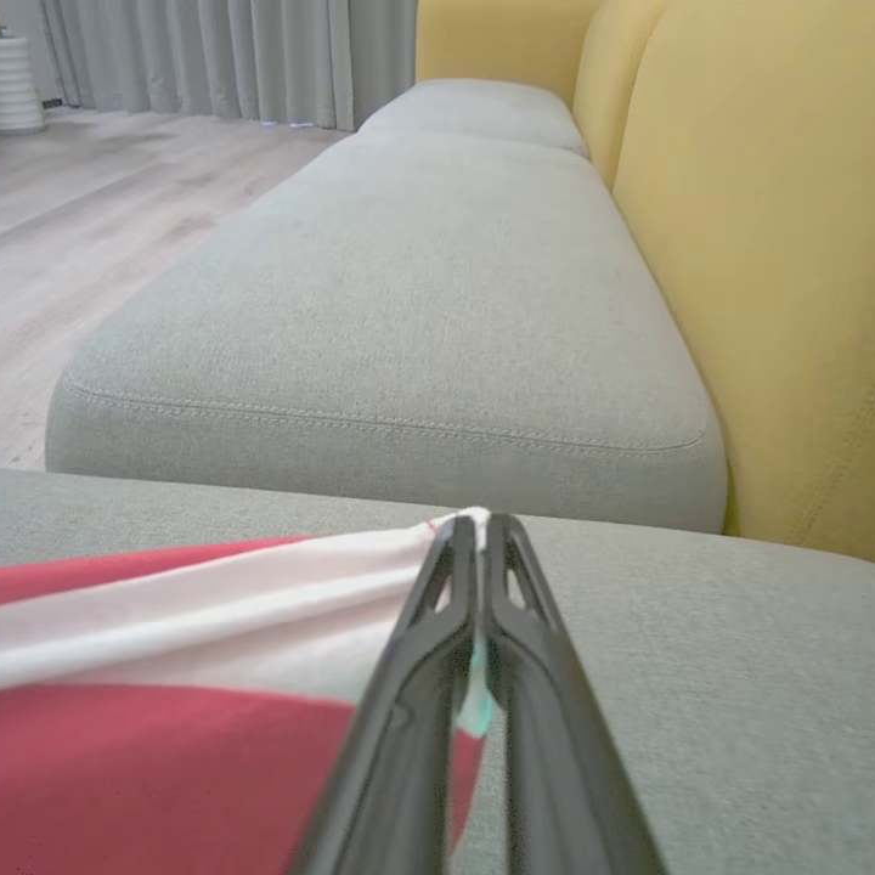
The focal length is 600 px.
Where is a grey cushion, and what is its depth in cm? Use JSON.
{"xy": [405, 344], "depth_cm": 48.9}
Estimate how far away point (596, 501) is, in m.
0.462
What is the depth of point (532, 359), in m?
0.493
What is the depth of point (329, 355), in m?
0.475
